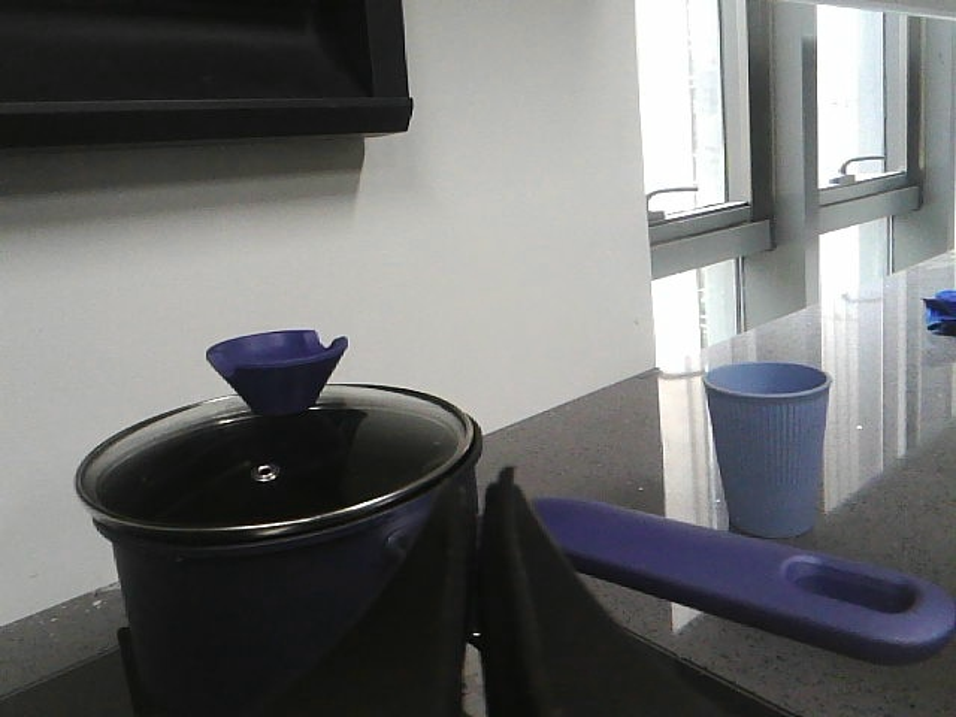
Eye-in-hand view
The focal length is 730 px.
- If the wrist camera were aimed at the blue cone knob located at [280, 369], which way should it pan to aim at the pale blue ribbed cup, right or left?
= right
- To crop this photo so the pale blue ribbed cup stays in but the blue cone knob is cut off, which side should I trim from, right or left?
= left
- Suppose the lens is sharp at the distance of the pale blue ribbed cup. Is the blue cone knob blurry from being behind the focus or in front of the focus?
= in front of the focus
